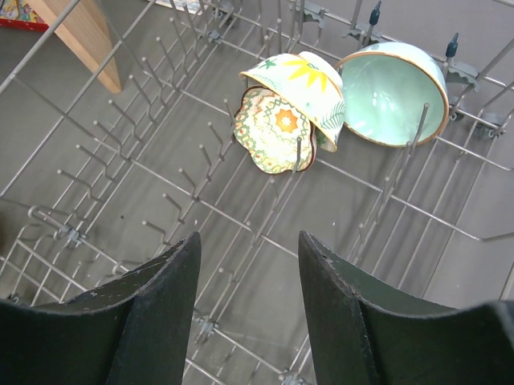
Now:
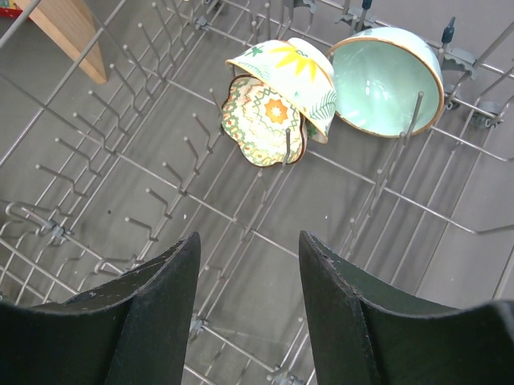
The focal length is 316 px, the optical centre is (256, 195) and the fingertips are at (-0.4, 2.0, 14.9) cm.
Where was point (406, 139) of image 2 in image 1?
[412, 148]
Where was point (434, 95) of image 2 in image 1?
[439, 107]
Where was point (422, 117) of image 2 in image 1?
[427, 127]
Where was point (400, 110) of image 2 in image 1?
[406, 120]
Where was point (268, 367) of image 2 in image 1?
[277, 370]
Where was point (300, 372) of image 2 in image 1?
[309, 375]
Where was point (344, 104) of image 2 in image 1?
[352, 115]
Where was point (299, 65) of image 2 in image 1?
[311, 77]
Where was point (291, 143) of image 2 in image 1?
[301, 152]
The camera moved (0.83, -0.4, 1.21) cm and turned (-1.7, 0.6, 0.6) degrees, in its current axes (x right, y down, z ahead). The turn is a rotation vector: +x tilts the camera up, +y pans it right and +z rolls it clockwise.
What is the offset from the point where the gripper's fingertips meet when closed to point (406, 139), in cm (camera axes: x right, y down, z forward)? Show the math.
Match in image 1: (412, 148)
Lens distortion: small
With the camera's turn undone = (412, 148) rotated by (1.7, -0.6, -0.6) degrees = (408, 137)
Disparity in x = 408 - 406 = 2 px, too small to triangulate
Depth by eye ~ 33.3 cm
Right of the camera ~ 16.0 cm
Down from the camera ~ -6.0 cm
From the fingertips = (right, down, depth) - fingertips = (16.0, -6.0, 33.3) - (-0.4, 2.0, 14.9) = (16.4, -8.0, 18.4) cm
If I closed now, would that point be between the fingertips? no
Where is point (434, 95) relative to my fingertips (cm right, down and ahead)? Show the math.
Match in image 1: (439, 107)
Lens distortion: small
With the camera's turn undone = (439, 107) rotated by (1.7, -0.6, -0.6) degrees = (435, 95)
Disparity in x = 435 - 434 = 1 px, too small to triangulate
Depth by eye ~ 28.2 cm
Right of the camera ~ 16.1 cm
Down from the camera ~ -9.0 cm
From the fingertips = (right, down, depth) - fingertips = (16.1, -9.0, 28.2) - (-0.4, 2.0, 14.9) = (16.5, -11.0, 13.3) cm
If I closed now, would that point be between the fingertips? no
